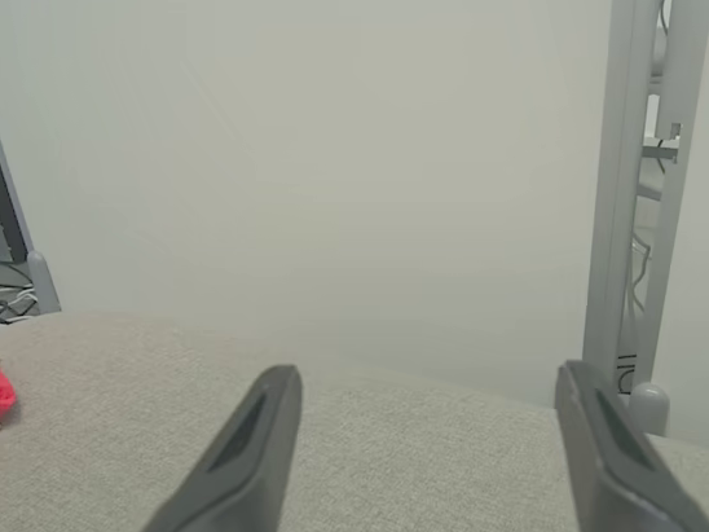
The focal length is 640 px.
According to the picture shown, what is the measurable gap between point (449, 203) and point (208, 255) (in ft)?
1.310

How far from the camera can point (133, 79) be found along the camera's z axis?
2.903ft

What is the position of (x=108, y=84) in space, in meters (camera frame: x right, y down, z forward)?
(-0.328, -0.240, 0.919)

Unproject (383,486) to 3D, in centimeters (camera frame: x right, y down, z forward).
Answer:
(1.4, 11.4, 32.4)

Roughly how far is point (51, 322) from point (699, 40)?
1.966 feet

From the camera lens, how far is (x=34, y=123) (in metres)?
1.052

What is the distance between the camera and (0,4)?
0.989 m

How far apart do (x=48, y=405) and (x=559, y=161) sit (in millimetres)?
463

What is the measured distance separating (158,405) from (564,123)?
41.7 centimetres

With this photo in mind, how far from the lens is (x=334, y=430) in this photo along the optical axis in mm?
381

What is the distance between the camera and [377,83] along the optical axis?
2.225 feet

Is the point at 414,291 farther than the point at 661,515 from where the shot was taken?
Yes

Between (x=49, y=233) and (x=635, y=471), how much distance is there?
1.203m

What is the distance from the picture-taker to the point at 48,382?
0.468 m

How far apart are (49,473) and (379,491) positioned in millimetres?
184

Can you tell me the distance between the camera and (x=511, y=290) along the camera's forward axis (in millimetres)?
668

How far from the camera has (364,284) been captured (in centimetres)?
78.3

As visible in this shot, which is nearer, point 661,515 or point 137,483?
point 661,515

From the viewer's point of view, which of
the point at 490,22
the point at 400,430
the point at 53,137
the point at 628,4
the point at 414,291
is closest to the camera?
the point at 400,430

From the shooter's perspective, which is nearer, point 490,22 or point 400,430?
point 400,430

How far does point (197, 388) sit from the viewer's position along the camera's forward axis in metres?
0.445

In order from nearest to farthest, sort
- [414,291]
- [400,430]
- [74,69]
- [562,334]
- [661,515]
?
[661,515] → [400,430] → [562,334] → [414,291] → [74,69]

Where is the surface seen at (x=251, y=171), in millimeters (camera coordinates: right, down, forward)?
(-126, -115, 825)
